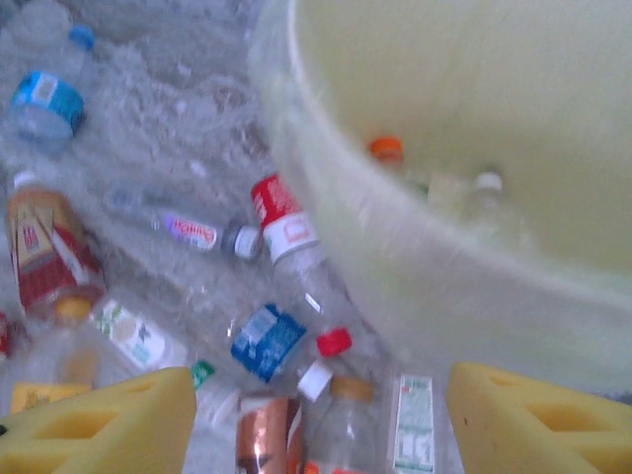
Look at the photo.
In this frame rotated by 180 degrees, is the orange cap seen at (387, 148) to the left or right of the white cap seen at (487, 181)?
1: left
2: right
2: right
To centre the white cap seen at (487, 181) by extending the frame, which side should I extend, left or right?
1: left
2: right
2: right
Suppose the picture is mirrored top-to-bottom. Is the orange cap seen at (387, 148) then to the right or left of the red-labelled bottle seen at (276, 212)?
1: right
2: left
1: right
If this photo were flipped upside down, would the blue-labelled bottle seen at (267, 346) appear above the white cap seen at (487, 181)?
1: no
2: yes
2: yes
